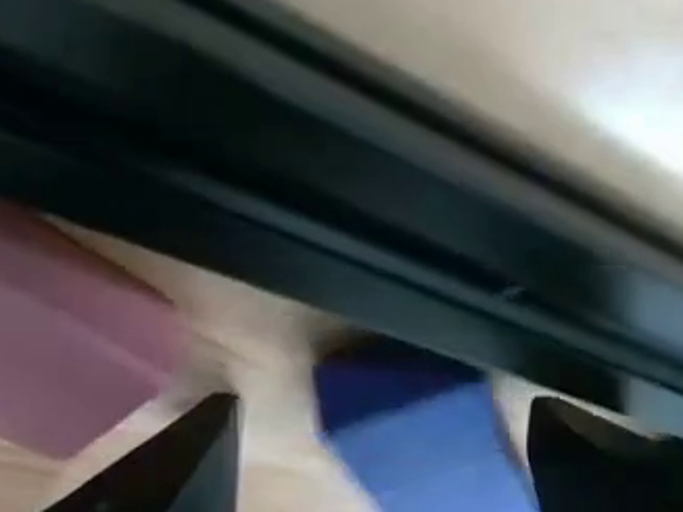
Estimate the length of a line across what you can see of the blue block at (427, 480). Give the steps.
Actual size ≈ 2.2 cm
Opposite edges: (376, 503), (511, 445)
Size in pixels = √((511 − 376)² + (503 − 445)²) = 147 px
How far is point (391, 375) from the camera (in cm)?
9.4
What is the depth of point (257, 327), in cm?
9.8
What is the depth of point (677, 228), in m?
0.09
